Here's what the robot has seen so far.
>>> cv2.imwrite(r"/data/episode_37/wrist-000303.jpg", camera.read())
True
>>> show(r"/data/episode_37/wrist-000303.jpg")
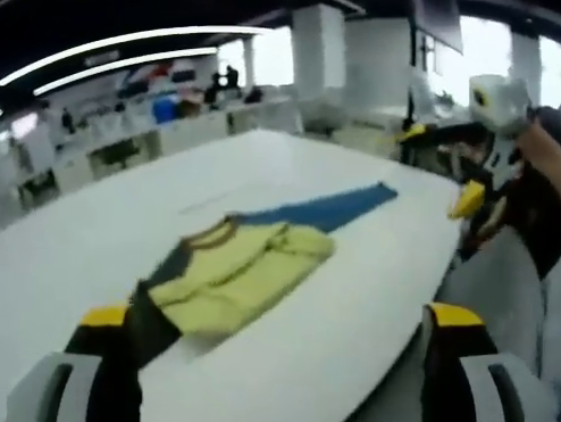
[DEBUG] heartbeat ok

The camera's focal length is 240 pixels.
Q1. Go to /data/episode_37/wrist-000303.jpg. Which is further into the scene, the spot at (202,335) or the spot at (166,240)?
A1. spot at (166,240)

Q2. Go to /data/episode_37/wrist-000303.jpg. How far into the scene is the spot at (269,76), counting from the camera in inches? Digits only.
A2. 206.4

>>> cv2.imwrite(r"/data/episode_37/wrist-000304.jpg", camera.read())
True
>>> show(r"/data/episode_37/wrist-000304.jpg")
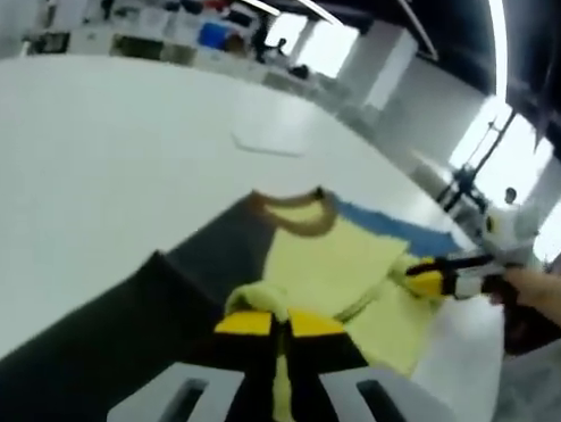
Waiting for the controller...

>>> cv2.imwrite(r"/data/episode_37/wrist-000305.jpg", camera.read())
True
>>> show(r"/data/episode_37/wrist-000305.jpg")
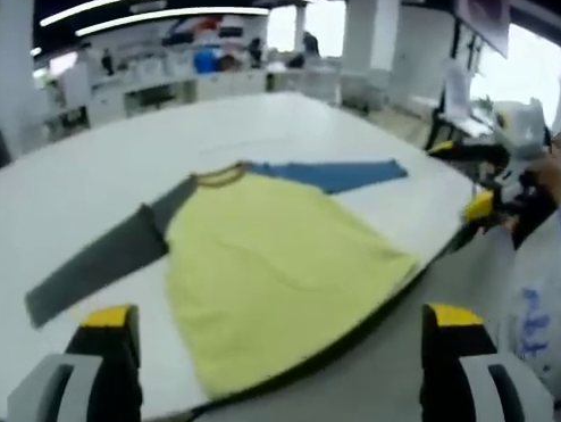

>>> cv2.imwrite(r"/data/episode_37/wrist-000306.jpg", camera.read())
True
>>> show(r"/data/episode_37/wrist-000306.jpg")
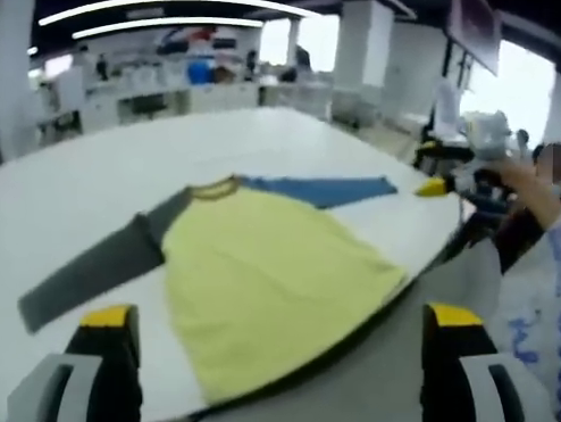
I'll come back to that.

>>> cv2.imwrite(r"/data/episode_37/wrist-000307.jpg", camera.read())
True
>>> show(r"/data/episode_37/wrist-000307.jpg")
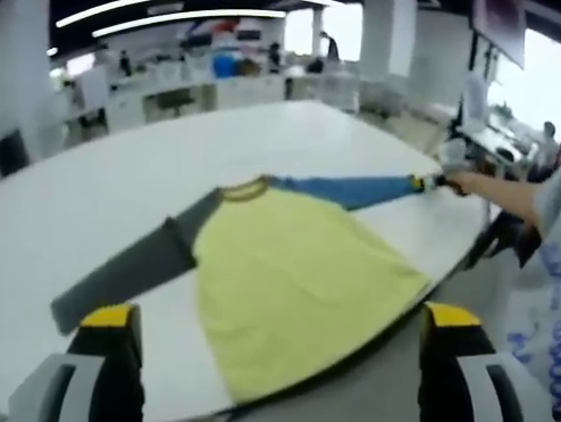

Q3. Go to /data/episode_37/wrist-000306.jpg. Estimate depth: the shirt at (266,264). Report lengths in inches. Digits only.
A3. 15.3

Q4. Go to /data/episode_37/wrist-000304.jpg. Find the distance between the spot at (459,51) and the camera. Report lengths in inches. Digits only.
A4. 105.3

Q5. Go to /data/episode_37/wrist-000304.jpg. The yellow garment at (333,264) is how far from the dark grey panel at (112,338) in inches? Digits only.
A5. 8.3

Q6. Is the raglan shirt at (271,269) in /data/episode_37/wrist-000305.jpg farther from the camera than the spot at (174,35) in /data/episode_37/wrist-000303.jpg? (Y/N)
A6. N

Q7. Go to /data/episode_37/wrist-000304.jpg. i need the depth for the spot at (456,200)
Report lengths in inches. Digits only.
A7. 34.2

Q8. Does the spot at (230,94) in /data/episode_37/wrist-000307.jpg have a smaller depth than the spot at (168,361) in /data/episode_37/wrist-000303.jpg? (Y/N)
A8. N

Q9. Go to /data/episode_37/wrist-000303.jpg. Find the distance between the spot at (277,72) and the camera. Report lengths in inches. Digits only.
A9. 198.6

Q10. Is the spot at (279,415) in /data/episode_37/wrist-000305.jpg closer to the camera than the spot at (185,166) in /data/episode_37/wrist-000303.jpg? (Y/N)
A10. Y

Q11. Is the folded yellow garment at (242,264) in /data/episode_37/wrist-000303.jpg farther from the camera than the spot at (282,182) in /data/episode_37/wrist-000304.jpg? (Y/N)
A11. Y

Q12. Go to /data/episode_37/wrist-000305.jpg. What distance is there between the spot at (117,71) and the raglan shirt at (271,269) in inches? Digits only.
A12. 259.8

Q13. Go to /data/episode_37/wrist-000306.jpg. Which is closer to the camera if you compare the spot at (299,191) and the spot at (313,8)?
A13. spot at (299,191)

